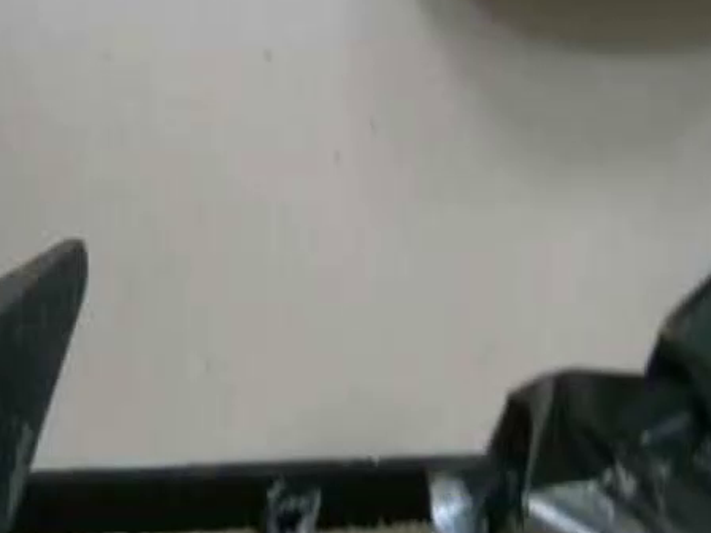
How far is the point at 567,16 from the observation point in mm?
540

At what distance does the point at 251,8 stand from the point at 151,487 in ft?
1.096

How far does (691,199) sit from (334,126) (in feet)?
0.932

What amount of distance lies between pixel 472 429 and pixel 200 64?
0.337 metres

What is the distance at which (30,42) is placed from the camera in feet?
1.665

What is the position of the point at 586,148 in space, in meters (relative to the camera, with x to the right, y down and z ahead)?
(0.173, -0.066, 0.582)

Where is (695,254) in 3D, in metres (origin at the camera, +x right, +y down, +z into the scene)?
(0.274, -0.007, 0.628)

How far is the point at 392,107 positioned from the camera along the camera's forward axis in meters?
0.554

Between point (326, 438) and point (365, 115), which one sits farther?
point (326, 438)

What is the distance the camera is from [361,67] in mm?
539

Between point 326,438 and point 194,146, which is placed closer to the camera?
point 194,146

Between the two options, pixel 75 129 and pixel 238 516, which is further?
pixel 238 516

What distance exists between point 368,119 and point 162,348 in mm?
216

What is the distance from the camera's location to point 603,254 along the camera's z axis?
622mm

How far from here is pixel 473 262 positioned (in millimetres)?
614

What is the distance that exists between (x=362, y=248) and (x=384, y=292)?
0.037 metres

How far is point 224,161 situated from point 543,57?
234 millimetres

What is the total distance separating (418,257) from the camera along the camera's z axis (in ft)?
1.992

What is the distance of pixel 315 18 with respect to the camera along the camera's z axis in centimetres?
52.2

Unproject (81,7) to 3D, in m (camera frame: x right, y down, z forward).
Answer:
(-0.179, -0.127, 0.503)

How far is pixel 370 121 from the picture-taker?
1.825 feet
